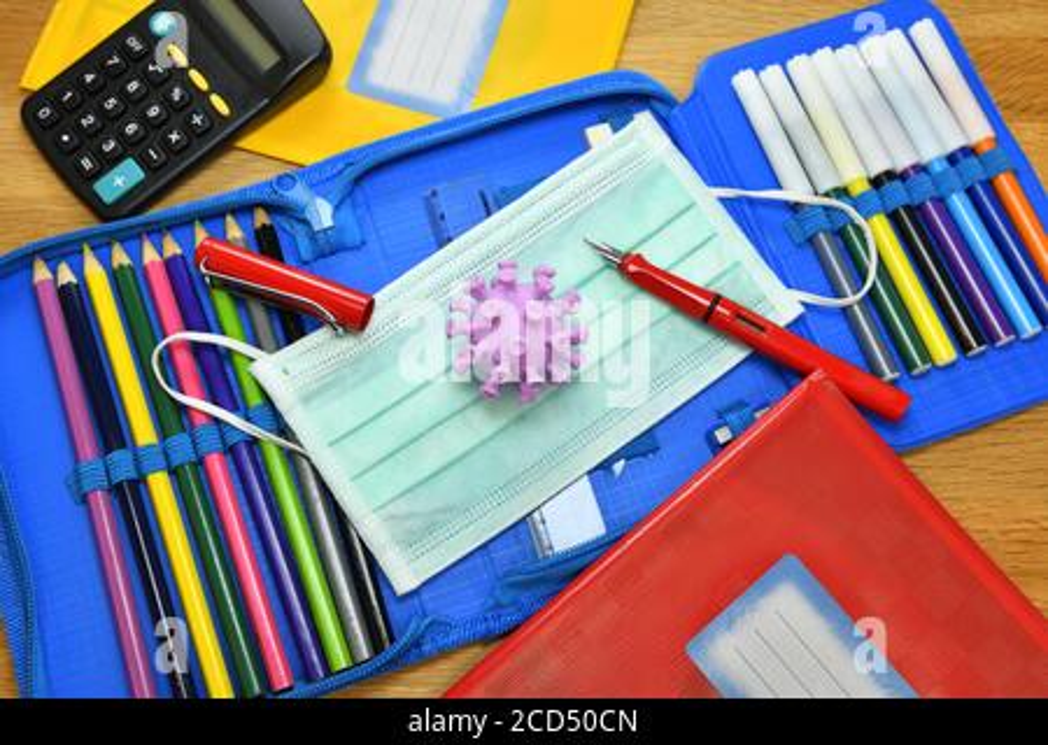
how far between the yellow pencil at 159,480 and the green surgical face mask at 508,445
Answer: 12.6 centimetres
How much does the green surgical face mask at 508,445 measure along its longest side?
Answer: 18.2 centimetres
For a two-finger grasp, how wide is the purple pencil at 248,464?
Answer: 0.8 centimetres
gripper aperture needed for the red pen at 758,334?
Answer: 1.2 centimetres
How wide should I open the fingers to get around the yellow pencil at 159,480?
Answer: 0.7 centimetres
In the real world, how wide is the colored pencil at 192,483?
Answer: 0.7 centimetres
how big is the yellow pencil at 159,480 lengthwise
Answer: 16.8 centimetres
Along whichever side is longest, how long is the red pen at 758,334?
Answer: 13.3 centimetres
